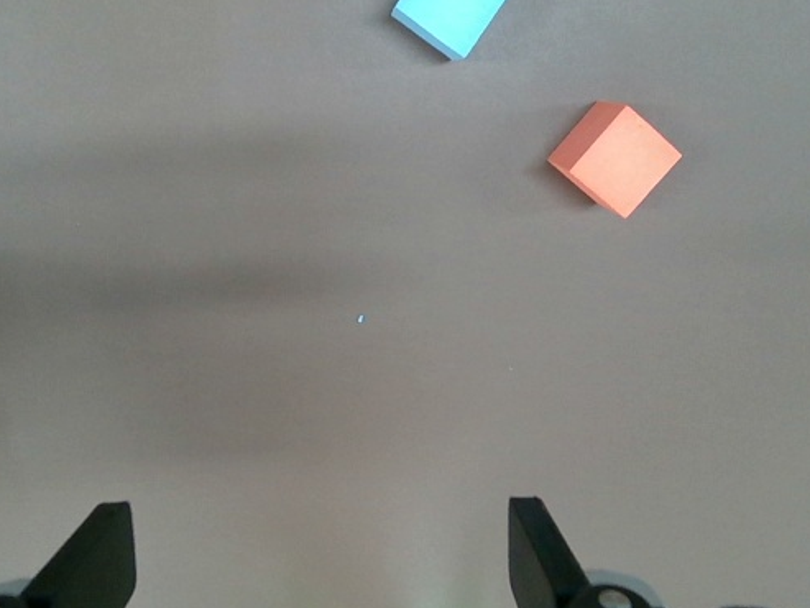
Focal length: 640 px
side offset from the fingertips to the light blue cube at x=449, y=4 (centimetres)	right 7
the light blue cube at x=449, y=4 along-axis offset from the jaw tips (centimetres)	30
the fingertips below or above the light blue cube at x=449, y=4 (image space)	below
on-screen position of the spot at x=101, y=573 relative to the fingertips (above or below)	below
